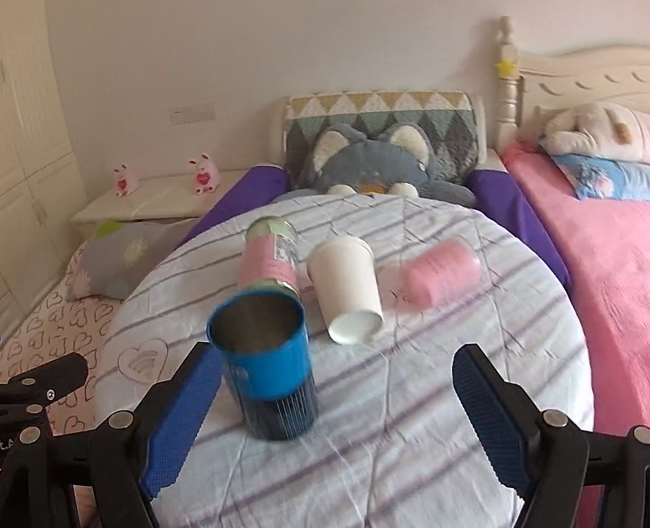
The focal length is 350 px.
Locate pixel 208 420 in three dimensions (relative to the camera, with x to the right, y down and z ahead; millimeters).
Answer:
(-103, 137, 275)

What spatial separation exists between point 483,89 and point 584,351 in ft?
3.793

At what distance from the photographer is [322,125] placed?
1147 mm

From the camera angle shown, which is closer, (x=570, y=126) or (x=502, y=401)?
(x=502, y=401)

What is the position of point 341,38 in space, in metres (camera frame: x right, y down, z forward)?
(0.056, -0.841, 1.123)

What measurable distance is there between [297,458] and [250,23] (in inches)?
57.30

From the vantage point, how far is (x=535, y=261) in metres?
0.404

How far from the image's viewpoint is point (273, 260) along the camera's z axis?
0.361 m

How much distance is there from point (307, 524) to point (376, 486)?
0.186ft

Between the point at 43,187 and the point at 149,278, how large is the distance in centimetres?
173.2

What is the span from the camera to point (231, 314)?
0.780ft

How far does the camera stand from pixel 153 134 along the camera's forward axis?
1.515m

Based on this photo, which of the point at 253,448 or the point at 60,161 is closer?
the point at 253,448

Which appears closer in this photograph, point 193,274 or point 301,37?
point 193,274

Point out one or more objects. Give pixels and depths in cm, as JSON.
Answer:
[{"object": "white paper cup", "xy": [347, 287], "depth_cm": 32.9}, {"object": "round counter", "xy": [399, 464], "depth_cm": 22.6}, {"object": "pink cup", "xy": [441, 277], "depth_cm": 33.3}, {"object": "blue cup", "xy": [264, 370], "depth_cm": 20.6}]

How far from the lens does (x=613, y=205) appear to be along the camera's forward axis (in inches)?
30.26

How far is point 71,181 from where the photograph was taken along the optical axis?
168.5cm

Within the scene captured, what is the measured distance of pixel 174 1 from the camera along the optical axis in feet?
3.673
